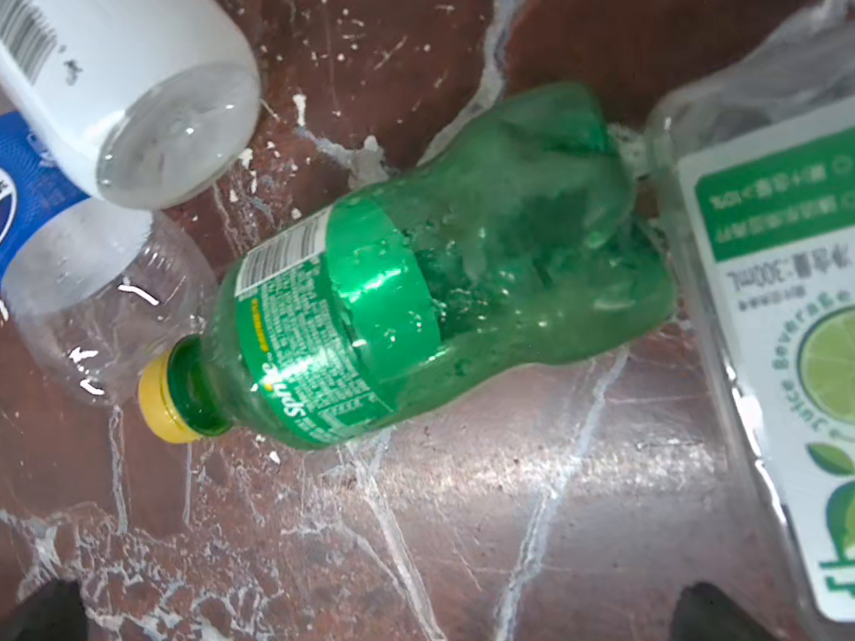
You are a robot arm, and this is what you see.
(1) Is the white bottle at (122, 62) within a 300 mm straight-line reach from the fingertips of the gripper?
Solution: Yes
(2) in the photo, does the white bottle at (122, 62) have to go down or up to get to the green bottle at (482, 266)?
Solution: Down
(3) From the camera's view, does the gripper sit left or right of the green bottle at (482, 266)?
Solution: Left
